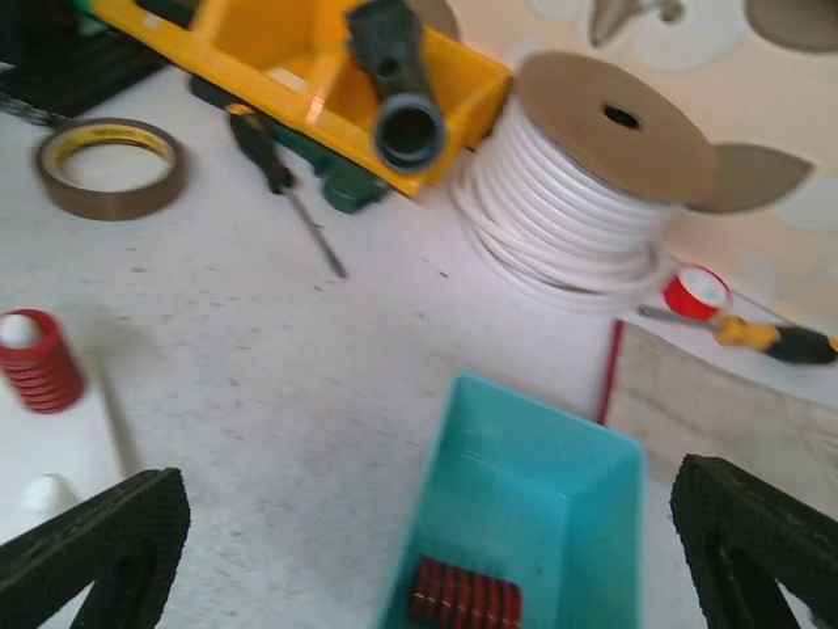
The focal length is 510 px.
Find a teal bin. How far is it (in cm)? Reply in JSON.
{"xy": [530, 503], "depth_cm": 30.3}
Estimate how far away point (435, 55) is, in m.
0.504
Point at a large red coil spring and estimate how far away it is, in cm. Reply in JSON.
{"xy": [45, 376], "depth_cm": 24.1}
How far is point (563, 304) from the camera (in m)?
0.413
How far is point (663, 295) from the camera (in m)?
0.456
